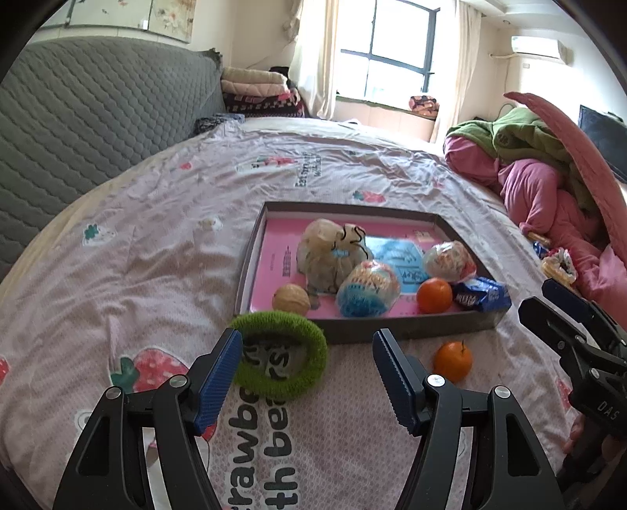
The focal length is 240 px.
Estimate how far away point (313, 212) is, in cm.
37.3
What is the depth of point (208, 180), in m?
0.458
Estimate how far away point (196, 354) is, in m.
0.180
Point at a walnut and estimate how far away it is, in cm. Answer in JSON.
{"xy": [291, 299], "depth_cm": 21.0}
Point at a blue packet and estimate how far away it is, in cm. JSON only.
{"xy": [481, 294], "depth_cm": 20.8}
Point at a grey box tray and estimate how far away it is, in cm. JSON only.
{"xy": [408, 328], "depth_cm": 20.4}
